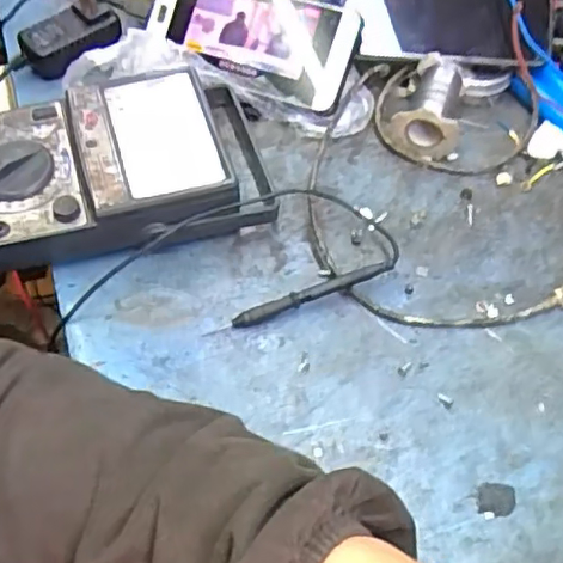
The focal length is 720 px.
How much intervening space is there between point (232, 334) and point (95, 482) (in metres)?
0.158

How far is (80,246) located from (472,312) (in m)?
0.239

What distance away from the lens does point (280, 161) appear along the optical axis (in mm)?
509

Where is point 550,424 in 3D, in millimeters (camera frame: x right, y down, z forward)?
(145, 78, 396)

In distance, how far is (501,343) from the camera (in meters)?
0.427

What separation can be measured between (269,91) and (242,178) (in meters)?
0.073

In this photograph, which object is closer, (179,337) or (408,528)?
(408,528)

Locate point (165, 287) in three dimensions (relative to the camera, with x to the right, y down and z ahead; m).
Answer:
(-0.071, 0.004, 0.442)

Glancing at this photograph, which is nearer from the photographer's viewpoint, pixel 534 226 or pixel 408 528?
pixel 408 528

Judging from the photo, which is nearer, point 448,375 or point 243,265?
point 448,375

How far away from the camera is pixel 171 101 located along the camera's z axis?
1.638ft

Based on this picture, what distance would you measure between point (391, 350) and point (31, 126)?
270mm

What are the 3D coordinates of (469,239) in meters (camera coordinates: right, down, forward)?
(0.120, -0.027, 0.471)

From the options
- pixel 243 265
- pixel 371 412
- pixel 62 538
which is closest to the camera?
pixel 62 538

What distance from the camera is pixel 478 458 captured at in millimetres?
387

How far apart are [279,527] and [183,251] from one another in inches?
9.59

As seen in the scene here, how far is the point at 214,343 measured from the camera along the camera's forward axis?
0.423 meters

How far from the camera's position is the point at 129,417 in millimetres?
302

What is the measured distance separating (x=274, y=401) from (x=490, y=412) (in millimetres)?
119

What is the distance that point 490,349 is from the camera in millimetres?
425

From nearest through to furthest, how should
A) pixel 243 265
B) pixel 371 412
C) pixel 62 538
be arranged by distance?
pixel 62 538, pixel 371 412, pixel 243 265

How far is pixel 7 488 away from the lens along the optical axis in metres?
0.294

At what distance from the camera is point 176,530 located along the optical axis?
25.8cm
